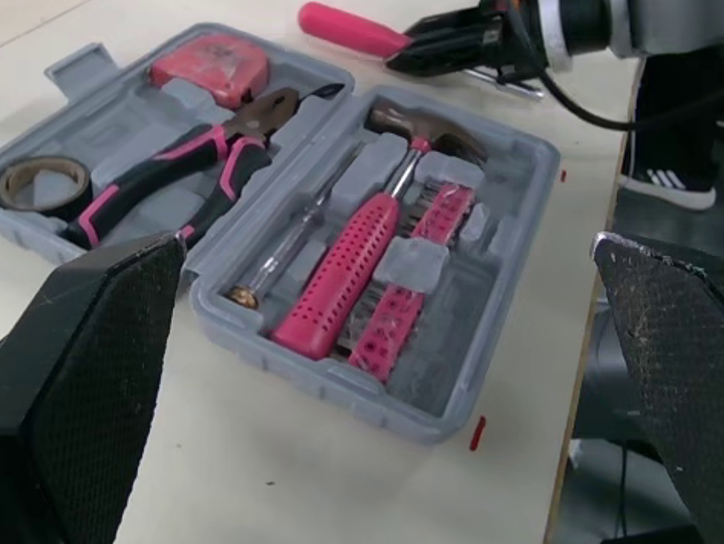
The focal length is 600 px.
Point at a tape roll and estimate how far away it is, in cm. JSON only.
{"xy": [19, 175], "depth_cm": 29.0}
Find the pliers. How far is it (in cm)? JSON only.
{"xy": [236, 141], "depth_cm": 32.9}
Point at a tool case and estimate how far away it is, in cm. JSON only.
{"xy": [117, 118], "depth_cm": 33.1}
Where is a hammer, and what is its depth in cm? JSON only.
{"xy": [311, 328], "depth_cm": 23.8}
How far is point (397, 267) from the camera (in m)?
0.27
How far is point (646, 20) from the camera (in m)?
0.34
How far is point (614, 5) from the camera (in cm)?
33.8
